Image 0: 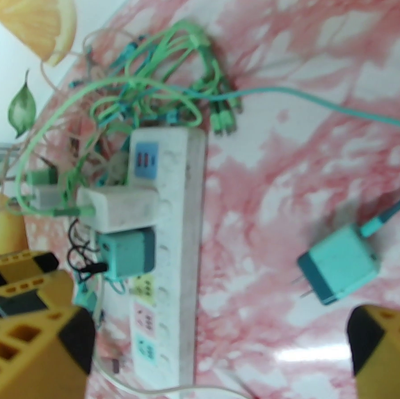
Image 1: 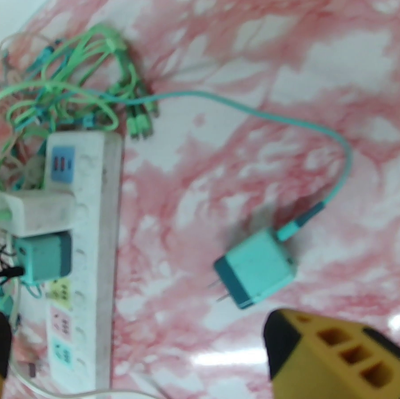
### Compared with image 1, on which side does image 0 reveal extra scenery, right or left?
Left

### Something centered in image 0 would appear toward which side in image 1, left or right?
Left

